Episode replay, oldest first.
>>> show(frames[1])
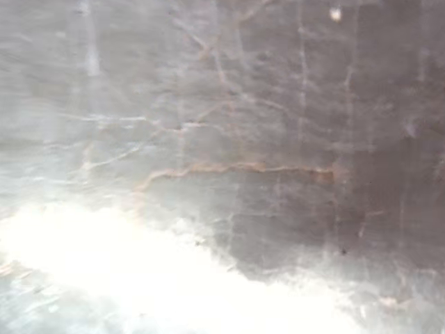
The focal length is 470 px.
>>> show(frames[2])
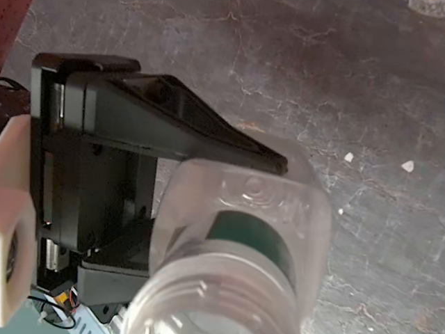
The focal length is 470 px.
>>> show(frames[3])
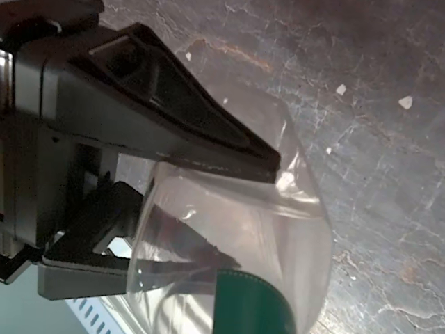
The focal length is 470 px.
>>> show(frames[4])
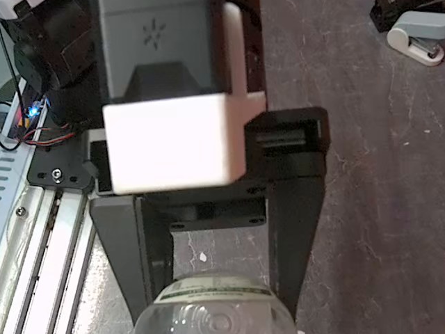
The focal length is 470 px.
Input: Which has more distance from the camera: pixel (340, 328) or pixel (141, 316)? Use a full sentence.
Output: Seen from the camera, of pixel (141, 316) and pixel (340, 328) the further one is pixel (340, 328).
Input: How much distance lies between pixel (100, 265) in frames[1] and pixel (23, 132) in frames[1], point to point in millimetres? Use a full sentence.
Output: Pixel (100, 265) in frames[1] and pixel (23, 132) in frames[1] sit about 48 millimetres from each other.
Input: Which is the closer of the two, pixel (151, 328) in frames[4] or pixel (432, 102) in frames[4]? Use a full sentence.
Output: Between pixel (151, 328) in frames[4] and pixel (432, 102) in frames[4], the lens is nearest to pixel (151, 328) in frames[4].
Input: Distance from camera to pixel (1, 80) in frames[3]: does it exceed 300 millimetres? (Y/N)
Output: N
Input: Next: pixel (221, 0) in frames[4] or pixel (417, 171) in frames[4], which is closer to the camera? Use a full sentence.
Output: The nearer to the camera, of pixel (221, 0) in frames[4] and pixel (417, 171) in frames[4], is pixel (221, 0) in frames[4].
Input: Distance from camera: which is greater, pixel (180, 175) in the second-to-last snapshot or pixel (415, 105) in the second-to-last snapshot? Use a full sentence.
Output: For pixel (180, 175) in the second-to-last snapshot versus pixel (415, 105) in the second-to-last snapshot, the deeper object is pixel (415, 105) in the second-to-last snapshot.
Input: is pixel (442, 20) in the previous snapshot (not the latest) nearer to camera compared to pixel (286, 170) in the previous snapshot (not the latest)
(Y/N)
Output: N
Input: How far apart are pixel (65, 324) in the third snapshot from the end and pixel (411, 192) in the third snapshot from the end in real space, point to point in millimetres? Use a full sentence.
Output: The straight-line distance between pixel (65, 324) in the third snapshot from the end and pixel (411, 192) in the third snapshot from the end is 413 millimetres.
